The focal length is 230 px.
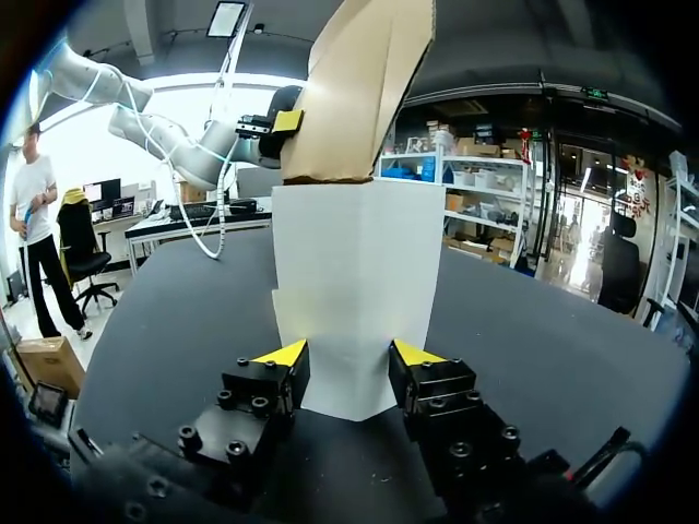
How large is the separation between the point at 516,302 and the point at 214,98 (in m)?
3.427

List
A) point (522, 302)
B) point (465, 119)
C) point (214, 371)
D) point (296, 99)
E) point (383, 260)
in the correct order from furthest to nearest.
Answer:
1. point (465, 119)
2. point (522, 302)
3. point (296, 99)
4. point (214, 371)
5. point (383, 260)

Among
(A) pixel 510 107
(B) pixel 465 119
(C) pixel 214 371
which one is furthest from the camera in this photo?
(B) pixel 465 119

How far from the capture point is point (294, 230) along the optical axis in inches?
3.78

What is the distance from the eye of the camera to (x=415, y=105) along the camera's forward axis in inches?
124.41

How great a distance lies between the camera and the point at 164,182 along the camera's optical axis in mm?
2101

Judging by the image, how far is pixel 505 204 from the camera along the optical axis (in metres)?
2.257

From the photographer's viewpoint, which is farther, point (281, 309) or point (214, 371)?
point (214, 371)

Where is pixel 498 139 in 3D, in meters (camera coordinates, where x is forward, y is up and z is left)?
(1.892, 1.360, -1.625)

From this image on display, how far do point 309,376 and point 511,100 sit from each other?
4.069 meters

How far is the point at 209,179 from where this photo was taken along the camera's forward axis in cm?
39.5

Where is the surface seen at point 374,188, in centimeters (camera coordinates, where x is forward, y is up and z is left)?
(8.5, 2.8, -0.9)

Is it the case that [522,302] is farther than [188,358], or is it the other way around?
[522,302]

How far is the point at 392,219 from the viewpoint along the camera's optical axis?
0.089 m

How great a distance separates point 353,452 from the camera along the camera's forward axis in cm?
9.6

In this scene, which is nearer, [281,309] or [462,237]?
[281,309]

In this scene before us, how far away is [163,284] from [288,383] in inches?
13.07

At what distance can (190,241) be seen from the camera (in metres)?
0.527

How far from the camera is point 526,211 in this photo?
1983 millimetres

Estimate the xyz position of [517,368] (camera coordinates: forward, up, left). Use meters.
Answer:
(0.152, -0.096, -0.150)

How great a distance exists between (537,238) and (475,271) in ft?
7.258

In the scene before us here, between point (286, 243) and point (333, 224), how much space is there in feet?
0.083

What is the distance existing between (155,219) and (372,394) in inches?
66.47
